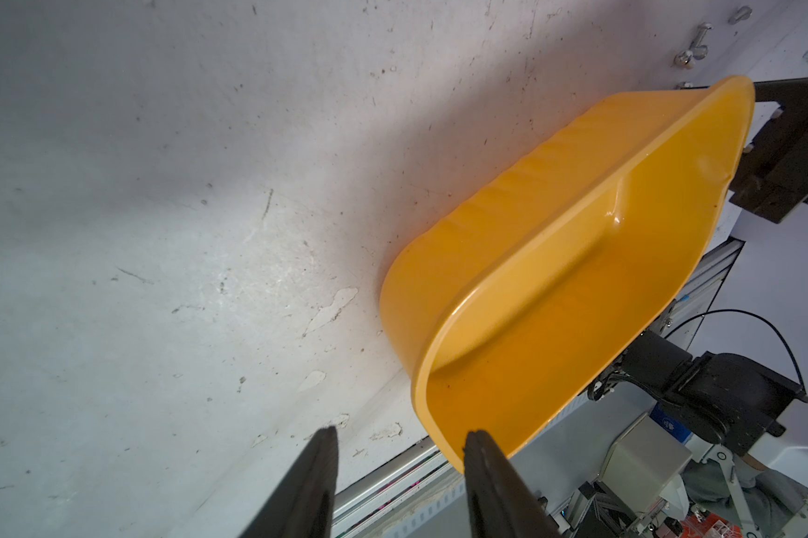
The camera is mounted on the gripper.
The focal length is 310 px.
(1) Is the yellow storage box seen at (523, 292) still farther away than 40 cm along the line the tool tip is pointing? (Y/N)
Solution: N
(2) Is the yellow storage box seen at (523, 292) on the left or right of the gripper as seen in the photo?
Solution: right
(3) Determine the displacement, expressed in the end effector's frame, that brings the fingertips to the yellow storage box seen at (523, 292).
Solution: right: 9.6 cm, down: 4.3 cm, forward: 15.9 cm
